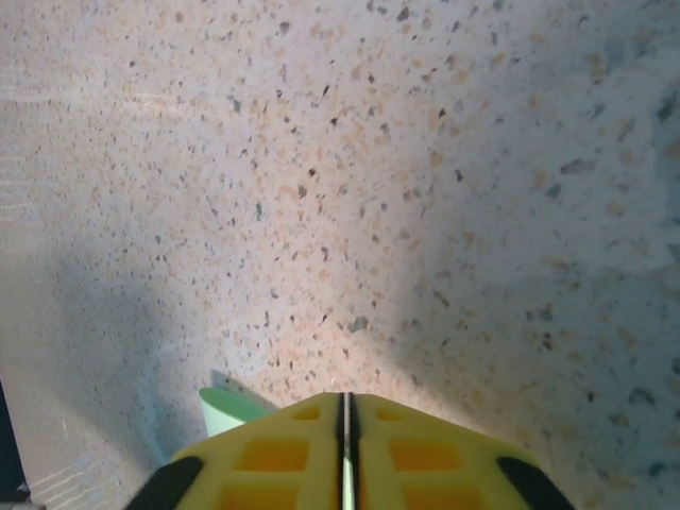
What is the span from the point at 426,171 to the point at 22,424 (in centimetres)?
66.8

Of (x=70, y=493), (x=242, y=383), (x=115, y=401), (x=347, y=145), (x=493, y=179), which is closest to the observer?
(x=493, y=179)

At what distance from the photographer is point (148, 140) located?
0.165 metres

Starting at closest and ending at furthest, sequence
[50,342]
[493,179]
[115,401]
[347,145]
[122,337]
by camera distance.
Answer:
1. [493,179]
2. [347,145]
3. [122,337]
4. [115,401]
5. [50,342]

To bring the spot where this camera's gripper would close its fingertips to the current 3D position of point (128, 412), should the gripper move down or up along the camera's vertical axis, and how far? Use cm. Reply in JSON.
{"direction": "down", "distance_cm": 5.7}

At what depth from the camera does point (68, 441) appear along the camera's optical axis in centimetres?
37.5

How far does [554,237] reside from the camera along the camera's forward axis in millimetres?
73

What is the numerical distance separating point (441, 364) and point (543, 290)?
0.096 ft

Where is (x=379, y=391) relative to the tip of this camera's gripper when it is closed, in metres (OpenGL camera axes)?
(0.009, 0.000, -0.015)

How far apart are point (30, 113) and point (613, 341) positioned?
33.1 cm

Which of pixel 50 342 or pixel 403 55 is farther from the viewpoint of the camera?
pixel 50 342

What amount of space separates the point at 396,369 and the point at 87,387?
0.930ft

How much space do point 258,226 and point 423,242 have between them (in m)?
0.058

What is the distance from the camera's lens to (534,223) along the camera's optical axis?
7.5 cm

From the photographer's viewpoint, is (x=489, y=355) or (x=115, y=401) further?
(x=115, y=401)

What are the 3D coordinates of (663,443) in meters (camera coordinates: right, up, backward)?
(0.053, -0.030, -0.068)

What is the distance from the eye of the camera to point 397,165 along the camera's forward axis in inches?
3.61

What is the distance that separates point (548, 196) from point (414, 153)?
28 millimetres

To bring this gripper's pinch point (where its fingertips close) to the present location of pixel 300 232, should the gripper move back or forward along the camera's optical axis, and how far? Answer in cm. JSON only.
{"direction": "forward", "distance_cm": 2.4}

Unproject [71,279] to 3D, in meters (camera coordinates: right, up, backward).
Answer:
(-0.178, -0.014, -0.272)

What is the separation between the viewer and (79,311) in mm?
274

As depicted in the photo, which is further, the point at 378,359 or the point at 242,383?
the point at 242,383

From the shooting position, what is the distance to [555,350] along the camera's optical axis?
7.7 centimetres

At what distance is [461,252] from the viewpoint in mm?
86

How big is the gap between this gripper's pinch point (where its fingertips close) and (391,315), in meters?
0.025

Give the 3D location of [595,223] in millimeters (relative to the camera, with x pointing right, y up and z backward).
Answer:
(42, 6, -69)

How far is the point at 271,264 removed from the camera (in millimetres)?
128
